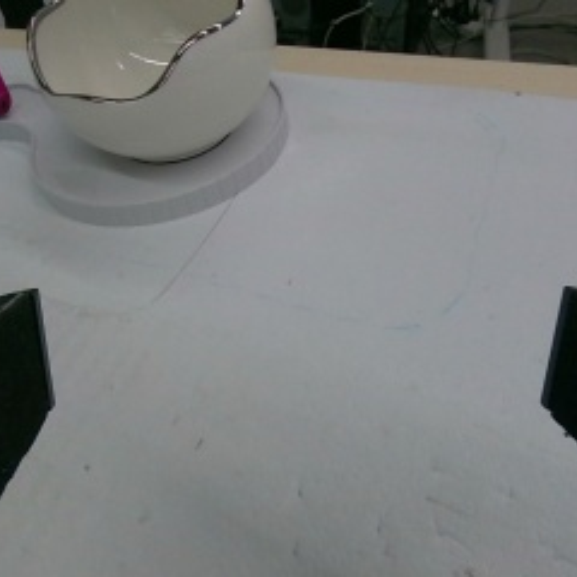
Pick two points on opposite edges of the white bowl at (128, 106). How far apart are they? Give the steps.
Actual size: about 12.2 cm
Edges: (39, 80), (268, 80)
Size in the image = 268 - 39 = 229 px
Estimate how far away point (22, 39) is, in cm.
56.1
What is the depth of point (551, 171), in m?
0.27
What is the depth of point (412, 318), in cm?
22.5
